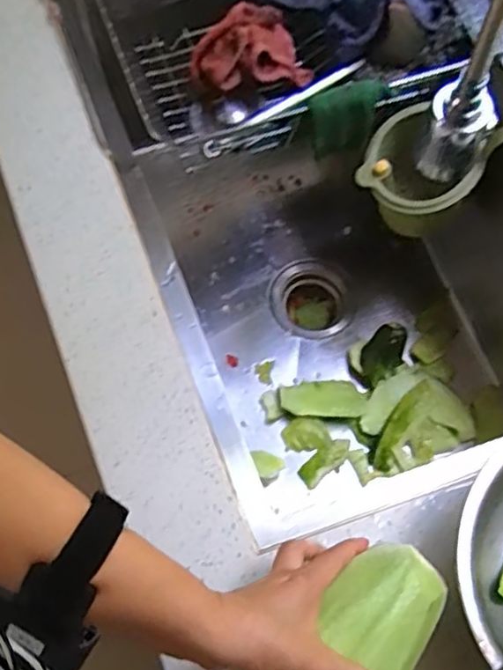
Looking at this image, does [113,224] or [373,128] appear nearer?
[113,224]

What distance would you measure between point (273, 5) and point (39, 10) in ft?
0.777

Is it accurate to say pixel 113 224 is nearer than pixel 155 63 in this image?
Yes

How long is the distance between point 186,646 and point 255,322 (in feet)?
1.766

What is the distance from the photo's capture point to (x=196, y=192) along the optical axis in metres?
0.921

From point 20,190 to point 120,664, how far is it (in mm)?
924

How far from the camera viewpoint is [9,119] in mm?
665

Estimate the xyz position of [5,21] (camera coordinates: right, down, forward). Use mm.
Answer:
(-243, -288, 737)

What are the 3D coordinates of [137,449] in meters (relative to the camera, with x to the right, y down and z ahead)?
(-0.092, 0.096, 0.507)

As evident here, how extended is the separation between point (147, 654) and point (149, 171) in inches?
34.06

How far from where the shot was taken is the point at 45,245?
599mm

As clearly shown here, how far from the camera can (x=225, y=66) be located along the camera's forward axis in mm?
731

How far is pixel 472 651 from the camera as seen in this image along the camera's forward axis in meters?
0.424

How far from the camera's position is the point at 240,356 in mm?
796

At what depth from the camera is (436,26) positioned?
2.425ft

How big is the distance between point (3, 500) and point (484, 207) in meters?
0.653

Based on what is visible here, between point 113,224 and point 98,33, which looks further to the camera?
point 98,33

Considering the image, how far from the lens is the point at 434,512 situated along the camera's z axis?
482mm

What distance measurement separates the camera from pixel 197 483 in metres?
0.494

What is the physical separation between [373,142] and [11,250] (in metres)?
1.153

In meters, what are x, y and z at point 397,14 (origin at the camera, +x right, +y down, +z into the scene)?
(0.146, -0.299, 0.754)
